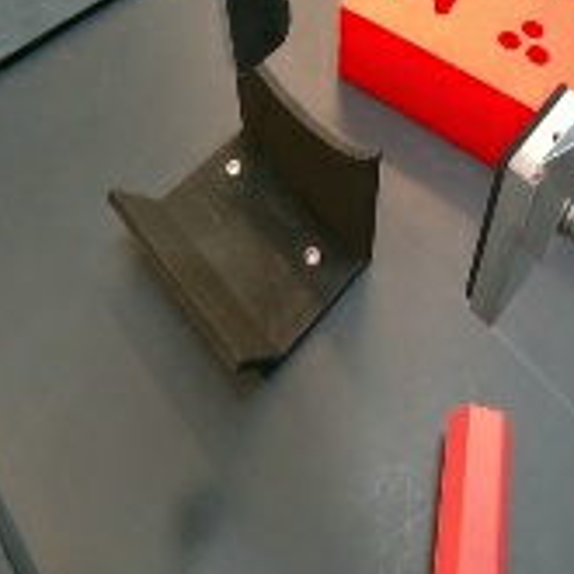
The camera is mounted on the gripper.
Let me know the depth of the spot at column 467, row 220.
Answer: 35.0 centimetres
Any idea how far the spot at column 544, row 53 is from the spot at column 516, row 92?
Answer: 4.0 centimetres
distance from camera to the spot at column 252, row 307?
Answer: 32.5 centimetres
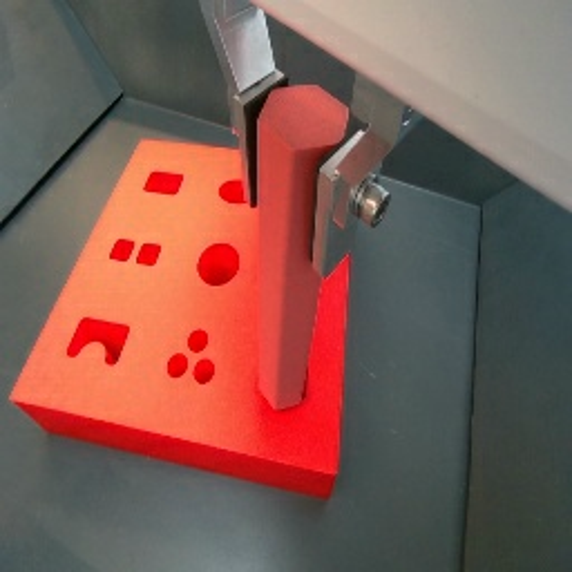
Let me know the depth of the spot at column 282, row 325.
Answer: 18.6 centimetres
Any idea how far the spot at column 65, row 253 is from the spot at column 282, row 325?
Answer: 29.6 centimetres
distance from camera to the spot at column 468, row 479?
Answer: 26.1 centimetres
